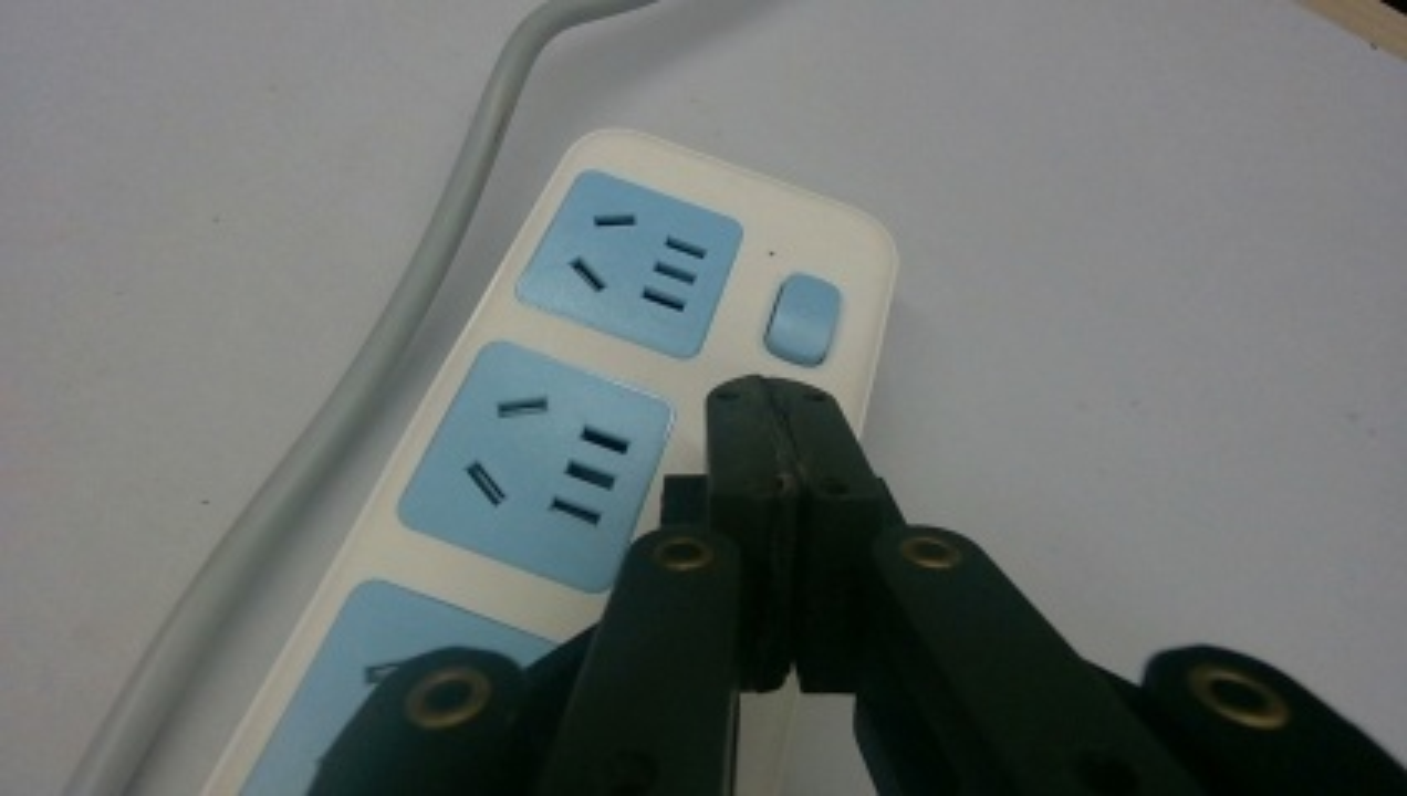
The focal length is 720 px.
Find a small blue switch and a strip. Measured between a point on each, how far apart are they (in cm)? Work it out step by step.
Small blue switch: at (804, 316), depth ≈ 13.1 cm
Strip: at (582, 412), depth ≈ 11.7 cm
Offset across the image ≈ 4.2 cm
Depth offset = 13.1 − 11.7 = 1.4 cm
Straight-line distance = √(offset across the image² + depth offset²) = √(4.2² + 1.4²) = 4.4 cm
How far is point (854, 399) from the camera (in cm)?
12.7
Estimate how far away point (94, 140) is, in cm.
16.2
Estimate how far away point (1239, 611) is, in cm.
15.2
